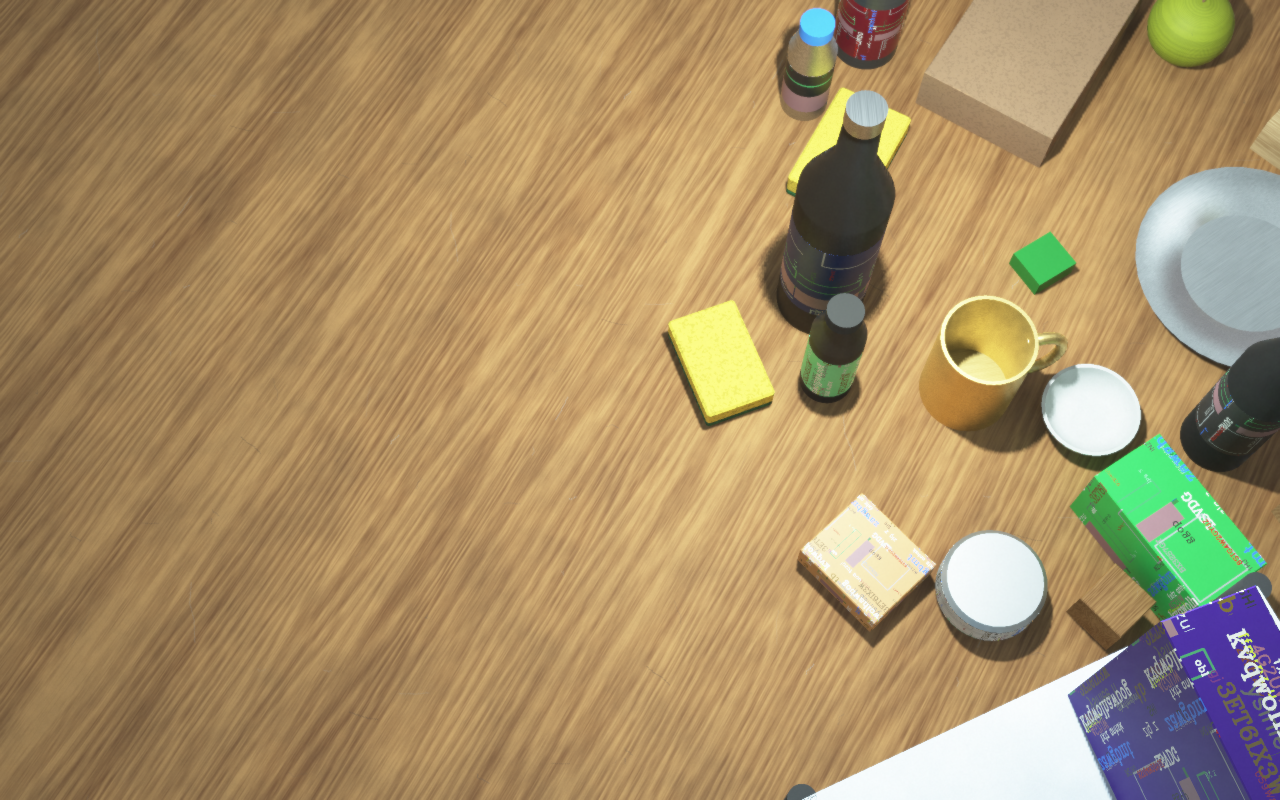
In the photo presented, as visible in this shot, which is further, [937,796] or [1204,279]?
[1204,279]

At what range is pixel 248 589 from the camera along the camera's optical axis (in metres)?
1.272

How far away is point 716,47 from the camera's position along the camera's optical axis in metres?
1.474

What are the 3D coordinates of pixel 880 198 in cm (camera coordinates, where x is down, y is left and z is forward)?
(-15.2, -18.2, 117.7)

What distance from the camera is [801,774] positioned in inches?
47.94

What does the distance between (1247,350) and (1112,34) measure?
370 mm

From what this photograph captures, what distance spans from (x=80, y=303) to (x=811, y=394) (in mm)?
645

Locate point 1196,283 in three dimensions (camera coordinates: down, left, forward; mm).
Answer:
(-103, -492, 1378)

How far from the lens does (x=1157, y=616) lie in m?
1.265

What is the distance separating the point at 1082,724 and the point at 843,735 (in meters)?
0.296

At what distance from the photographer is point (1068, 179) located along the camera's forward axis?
55.98 inches

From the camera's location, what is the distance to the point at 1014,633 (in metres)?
1.243

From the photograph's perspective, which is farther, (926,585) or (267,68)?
(267,68)

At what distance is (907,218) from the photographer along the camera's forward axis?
1406mm

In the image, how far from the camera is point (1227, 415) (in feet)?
4.044

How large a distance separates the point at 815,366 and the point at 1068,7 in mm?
444

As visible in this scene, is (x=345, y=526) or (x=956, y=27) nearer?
(x=345, y=526)
